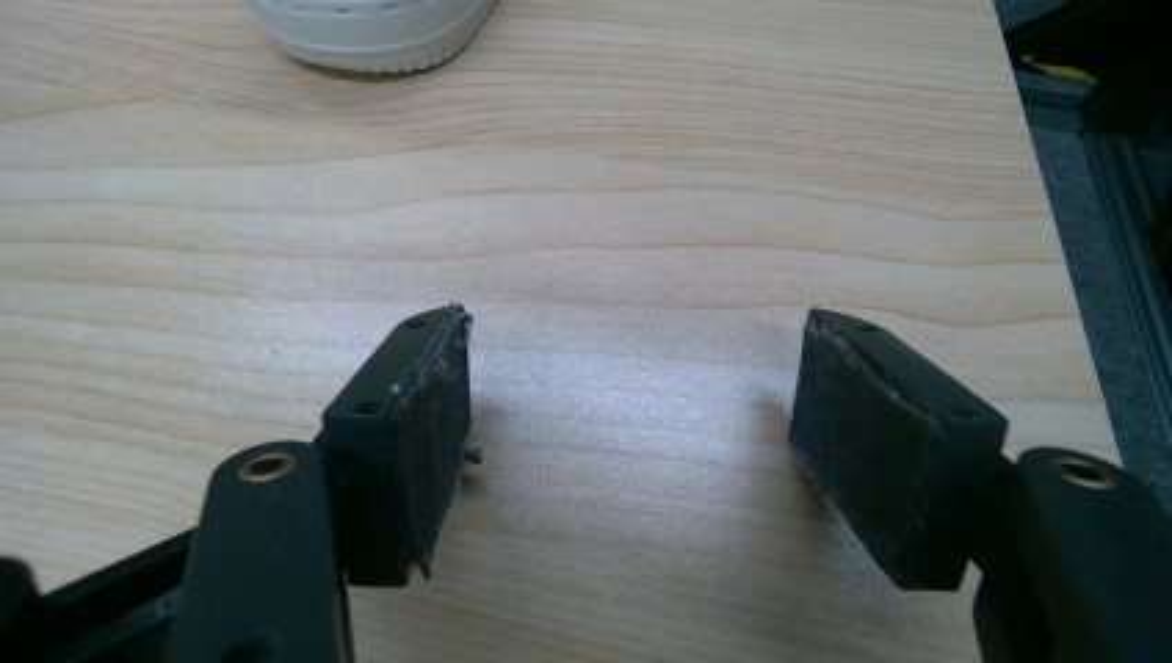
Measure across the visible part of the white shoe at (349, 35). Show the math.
True span ≈ 4.9 cm
Opposite edges: (269, 35), (474, 35)
Span in the image = 474 − 269 = 205 px
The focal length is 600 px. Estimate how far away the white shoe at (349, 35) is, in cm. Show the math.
Distance from the camera = focal length × true span / span in the image = 600 × 4.9 / 205 = 14.3 cm
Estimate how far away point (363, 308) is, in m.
0.118
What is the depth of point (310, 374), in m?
0.112
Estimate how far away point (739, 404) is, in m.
0.109
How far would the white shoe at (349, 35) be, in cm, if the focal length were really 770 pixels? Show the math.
Distance from the camera = focal length × true span / span in the image = 770 × 4.9 / 205 = 18.4 cm
